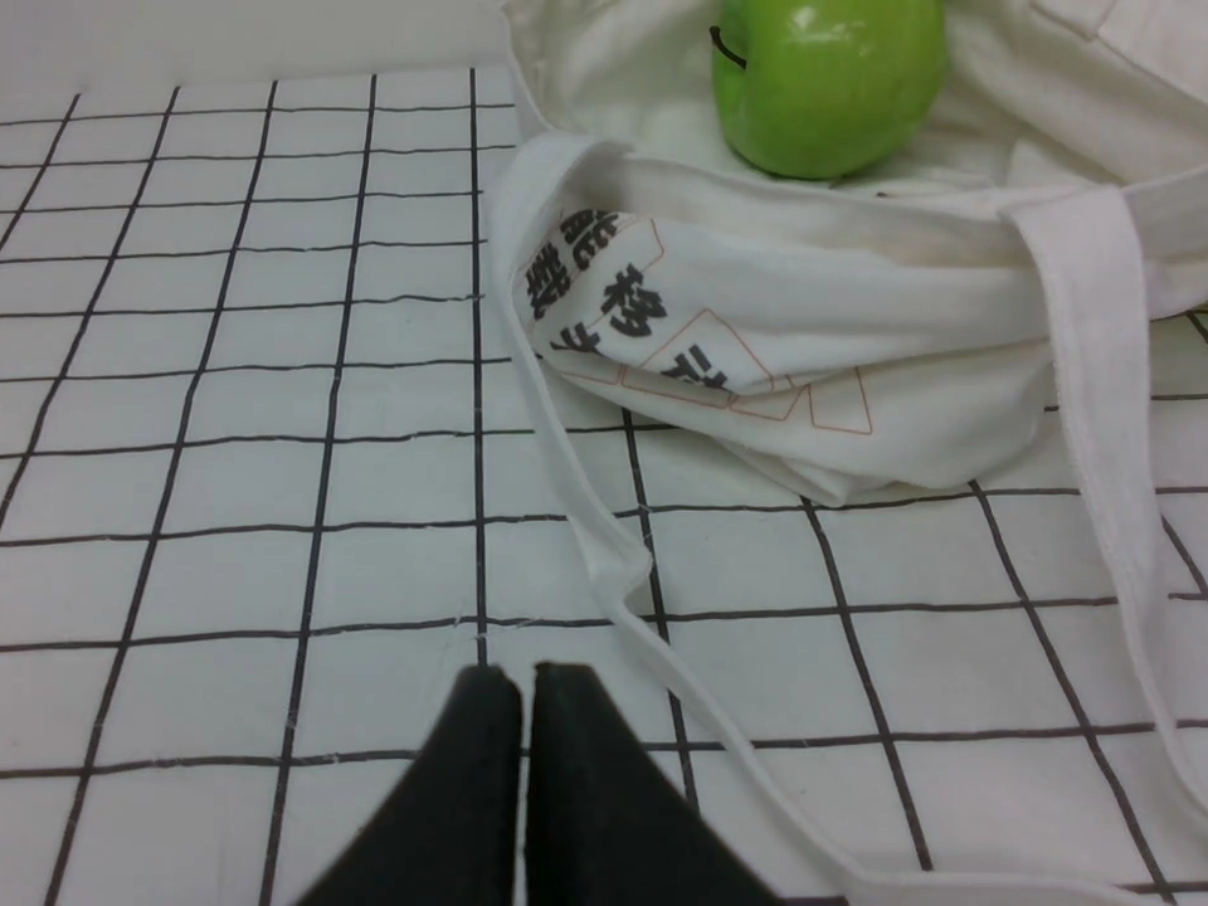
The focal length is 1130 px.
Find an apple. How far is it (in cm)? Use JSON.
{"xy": [823, 81], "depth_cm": 33.8}
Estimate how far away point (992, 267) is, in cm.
27.4
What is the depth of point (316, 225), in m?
0.447
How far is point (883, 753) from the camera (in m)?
0.265
